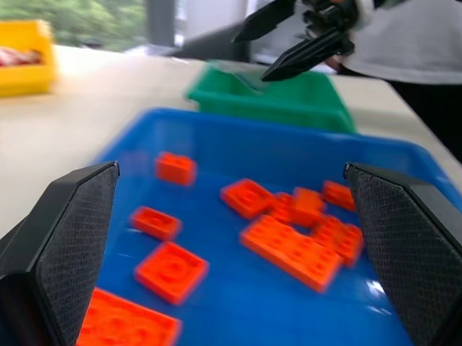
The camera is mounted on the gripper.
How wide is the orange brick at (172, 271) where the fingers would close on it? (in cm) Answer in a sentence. Edge to edge, the orange brick at (172, 271) spans 3.5 centimeters.
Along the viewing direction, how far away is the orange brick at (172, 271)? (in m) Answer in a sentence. Seen from the camera, the orange brick at (172, 271) lies at a depth of 0.203 meters.
